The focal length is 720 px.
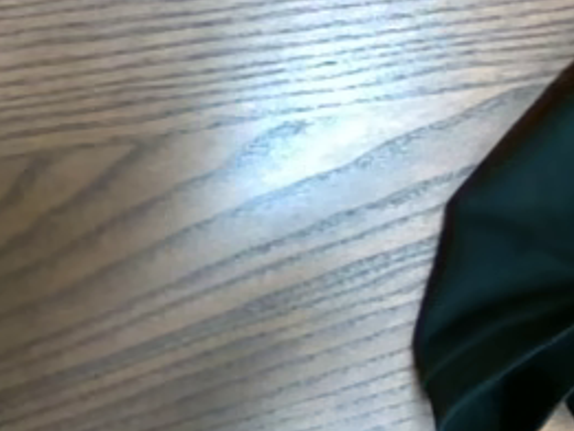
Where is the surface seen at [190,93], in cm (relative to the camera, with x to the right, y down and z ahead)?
(-3.2, -4.0, 23.8)

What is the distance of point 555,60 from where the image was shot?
251mm

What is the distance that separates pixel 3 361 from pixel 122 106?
0.092 m

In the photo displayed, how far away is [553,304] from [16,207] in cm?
18.1

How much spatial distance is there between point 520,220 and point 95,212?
145 millimetres

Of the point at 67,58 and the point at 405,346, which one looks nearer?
the point at 67,58

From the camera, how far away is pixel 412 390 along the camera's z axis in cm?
25.4

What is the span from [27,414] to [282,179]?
0.115 m

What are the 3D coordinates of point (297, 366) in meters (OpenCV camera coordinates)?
(0.004, 0.052, 0.248)

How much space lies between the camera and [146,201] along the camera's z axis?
0.239m

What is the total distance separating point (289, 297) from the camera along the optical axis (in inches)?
9.70

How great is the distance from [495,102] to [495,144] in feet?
0.048

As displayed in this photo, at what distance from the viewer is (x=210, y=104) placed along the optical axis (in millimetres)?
239

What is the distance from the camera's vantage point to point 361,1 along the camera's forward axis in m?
0.242

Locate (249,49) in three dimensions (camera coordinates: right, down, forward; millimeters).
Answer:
(-12, -55, 239)

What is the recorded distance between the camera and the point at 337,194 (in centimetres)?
24.6

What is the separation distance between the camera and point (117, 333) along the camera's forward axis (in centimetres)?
24.1

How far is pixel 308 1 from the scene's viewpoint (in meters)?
0.240

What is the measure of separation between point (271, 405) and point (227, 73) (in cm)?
11.5
